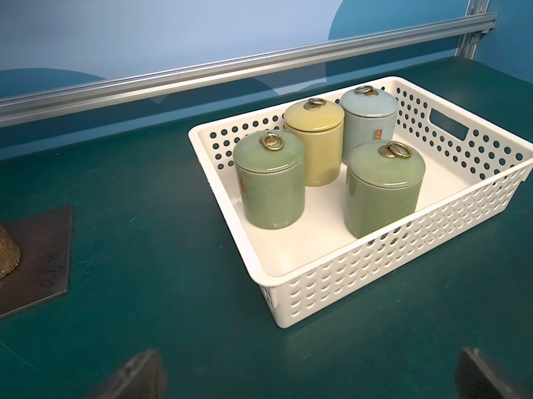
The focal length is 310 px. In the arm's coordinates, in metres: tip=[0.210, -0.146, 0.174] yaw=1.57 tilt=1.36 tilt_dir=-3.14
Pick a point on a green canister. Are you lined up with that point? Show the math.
Green canister: pixel (269, 153)
Where the gripper would land if it went straight down: below the picture
Offset right in the picture ≈ -0.045 m
Offset up in the picture ≈ 0.215 m
Picture right, in the arm's axes = (cos(yaw), sin(yaw)) = (cos(1.57), sin(1.57)) = (0.001, 1.000)
Picture up, in the arm's axes = (-sin(yaw), cos(yaw)) = (-1.000, 0.001)
Move = offset right × picture right + offset up × picture up = -0.045 × (0.001, 1.000) + 0.215 × (-1.000, 0.001) = (-0.215, -0.045) m
Target = tip + move = (0.210, -0.146) + (-0.215, -0.045) = (-0.005, -0.191) m
Distance to move = √((-0.215)² + (-0.045)²) = 0.220 m
Lined up (within 0.02 m)? 0.220 ≥ 0.02, so no
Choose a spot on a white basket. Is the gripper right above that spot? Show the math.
White basket: pixel (336, 269)
Where the gripper would land if it went straight down: below the picture
Offset right in the picture ≈ 0.018 m
Offset up in the picture ≈ 0.108 m
Picture right, in the arm's axes = (cos(yaw), sin(yaw)) = (cos(1.57), sin(1.57)) = (0.001, 1.000)
Picture up, in the arm's axes = (-sin(yaw), cos(yaw)) = (-1.000, 0.001)
Move = offset right × picture right + offset up × picture up = 0.018 × (0.001, 1.000) + 0.108 × (-1.000, 0.001) = (-0.108, 0.018) m
Target = tip + move = (0.210, -0.146) + (-0.108, 0.018) = (0.102, -0.128) m
Distance to move = √((-0.108)² + 0.018²) = 0.109 m
Lined up (within 0.02 m)? 0.109 ≥ 0.02, so no
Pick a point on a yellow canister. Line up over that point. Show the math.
Yellow canister: pixel (312, 117)
Where the gripper would land if it went straight down: below the picture
Offset right in the picture ≈ -0.001 m
Offset up in the picture ≈ 0.284 m
Picture right, in the arm's axes = (cos(yaw), sin(yaw)) = (cos(1.57), sin(1.57)) = (0.001, 1.000)
Picture up, in the arm's axes = (-sin(yaw), cos(yaw)) = (-1.000, 0.001)
Move = offset right × picture right + offset up × picture up = -0.001 × (0.001, 1.000) + 0.284 × (-1.000, 0.001) = (-0.284, -0.001) m
Target = tip + move = (0.210, -0.146) + (-0.284, -0.001) = (-0.074, -0.147) m
Distance to move = √((-0.284)² + (-0.001)²) = 0.284 m
Lined up before the move (within 0.02 m)? 0.284 ≥ 0.02, so no
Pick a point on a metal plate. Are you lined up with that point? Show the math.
Metal plate: pixel (40, 233)
Where the gripper would land if it went straight down: below the picture
Offset right in the picture ≈ -0.312 m
Offset up in the picture ≈ 0.193 m
Picture right, in the arm's axes = (cos(yaw), sin(yaw)) = (cos(1.57), sin(1.57)) = (0.001, 1.000)
Picture up, in the arm's axes = (-sin(yaw), cos(yaw)) = (-1.000, 0.001)
Move = offset right × picture right + offset up × picture up = -0.312 × (0.001, 1.000) + 0.193 × (-1.000, 0.001) = (-0.193, -0.312) m
Target = tip + move = (0.210, -0.146) + (-0.193, -0.312) = (0.017, -0.458) m
Distance to move = √((-0.193)² + (-0.312)²) = 0.367 m
Lined up (within 0.02 m)? 0.367 ≥ 0.02, so no
